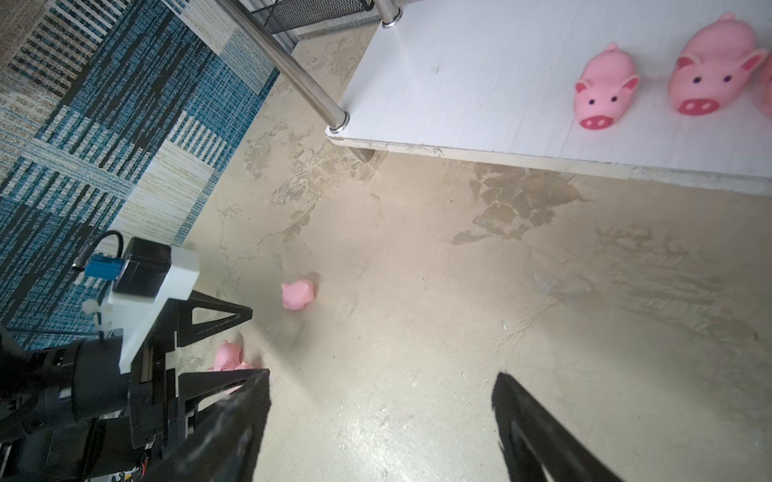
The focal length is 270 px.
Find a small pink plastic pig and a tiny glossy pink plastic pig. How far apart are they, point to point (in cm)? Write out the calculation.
Small pink plastic pig: at (607, 84), depth ≈ 17.1 cm
Tiny glossy pink plastic pig: at (298, 292), depth ≈ 33.3 cm
Difference in the image plane ≈ 28.7 cm
Depth difference = 33.3 - 17.1 = 16.2 cm
Straight-line distance = √(difference in the image plane² + depth difference²) = √(28.7² + 16.2²) = 33.0 cm
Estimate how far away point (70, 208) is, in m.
0.51
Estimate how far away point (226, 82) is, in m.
0.64
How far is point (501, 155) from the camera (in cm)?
22.1
